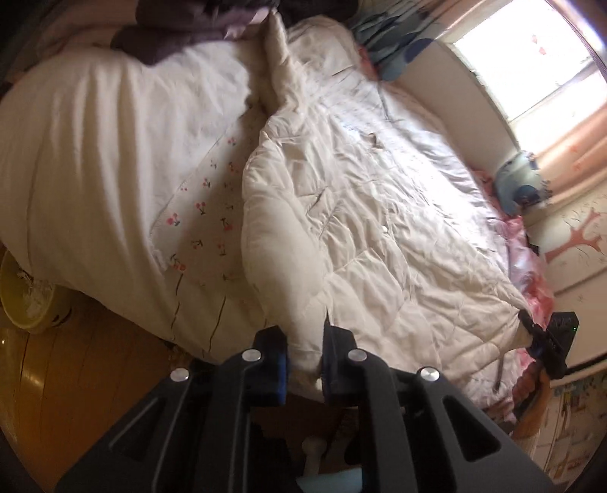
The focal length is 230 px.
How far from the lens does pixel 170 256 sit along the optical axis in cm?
17.0

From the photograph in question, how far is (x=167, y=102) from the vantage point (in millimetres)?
156

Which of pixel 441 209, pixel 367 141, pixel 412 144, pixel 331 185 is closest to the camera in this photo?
pixel 331 185

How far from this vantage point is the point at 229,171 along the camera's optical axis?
24.8 centimetres

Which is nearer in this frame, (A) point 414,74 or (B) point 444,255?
(B) point 444,255

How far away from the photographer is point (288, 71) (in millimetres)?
308

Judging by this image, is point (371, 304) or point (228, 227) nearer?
point (228, 227)

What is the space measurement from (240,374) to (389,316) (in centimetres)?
29.3

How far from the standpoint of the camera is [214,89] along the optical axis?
217mm

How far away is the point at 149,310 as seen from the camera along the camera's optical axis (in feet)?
0.527

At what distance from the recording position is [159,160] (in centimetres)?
16.1

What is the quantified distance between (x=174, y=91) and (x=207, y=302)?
0.207 metres

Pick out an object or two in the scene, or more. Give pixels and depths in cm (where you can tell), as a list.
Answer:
- yellow basin (26,296)
- large cream quilted coat (379,212): 39.8 cm

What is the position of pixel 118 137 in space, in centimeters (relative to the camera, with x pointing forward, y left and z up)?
(11.8, 14.0, 8.9)

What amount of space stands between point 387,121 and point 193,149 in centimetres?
77.3

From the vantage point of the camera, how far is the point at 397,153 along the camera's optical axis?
0.650 meters

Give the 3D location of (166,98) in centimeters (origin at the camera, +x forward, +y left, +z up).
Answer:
(15.4, 12.7, 14.6)

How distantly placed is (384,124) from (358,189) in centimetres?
49.1
